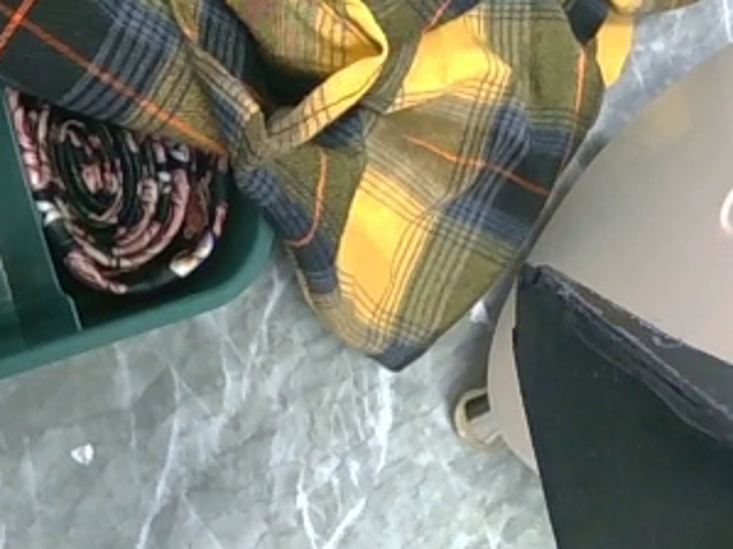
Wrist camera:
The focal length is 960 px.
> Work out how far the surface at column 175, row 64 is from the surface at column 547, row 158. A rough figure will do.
I get 7 in.
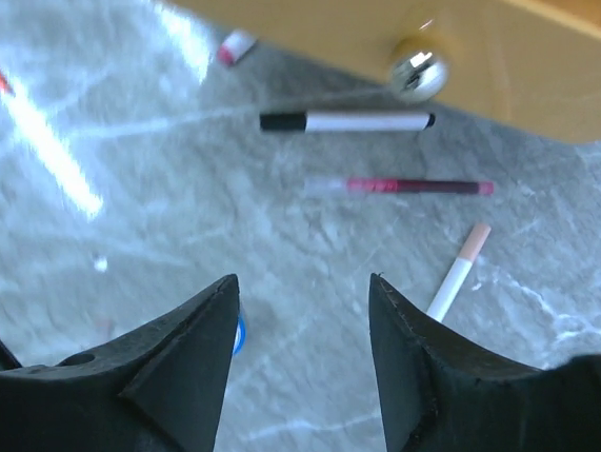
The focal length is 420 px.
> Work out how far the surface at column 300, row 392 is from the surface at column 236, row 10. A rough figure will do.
I get 9 in.
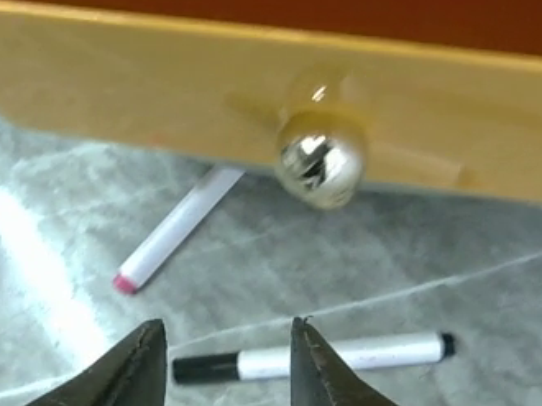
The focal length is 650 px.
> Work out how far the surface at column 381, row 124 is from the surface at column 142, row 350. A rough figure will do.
I get 3 in.
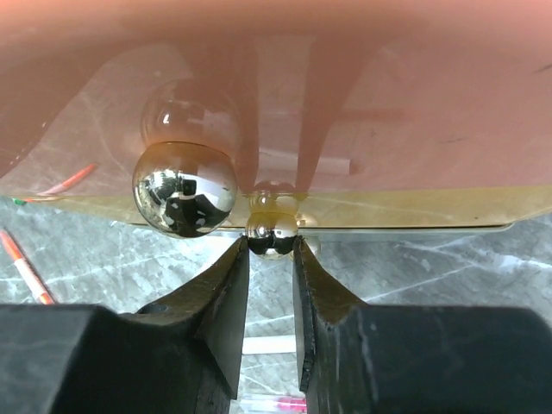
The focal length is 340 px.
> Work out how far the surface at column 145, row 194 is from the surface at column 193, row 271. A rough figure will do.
I get 8 in.
